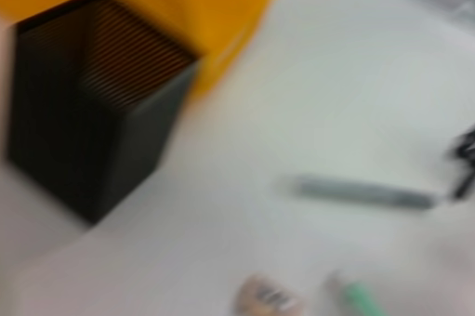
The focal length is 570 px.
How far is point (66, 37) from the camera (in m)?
0.320
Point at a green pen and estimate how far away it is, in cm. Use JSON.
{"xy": [359, 306], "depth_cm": 36.4}
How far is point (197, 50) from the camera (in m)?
0.312
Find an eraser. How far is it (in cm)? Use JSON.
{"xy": [269, 301], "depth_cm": 33.0}
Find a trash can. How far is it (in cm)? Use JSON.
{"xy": [98, 124], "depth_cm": 27.5}
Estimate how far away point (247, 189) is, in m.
0.401
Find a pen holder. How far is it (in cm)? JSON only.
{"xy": [95, 105], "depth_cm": 26.9}
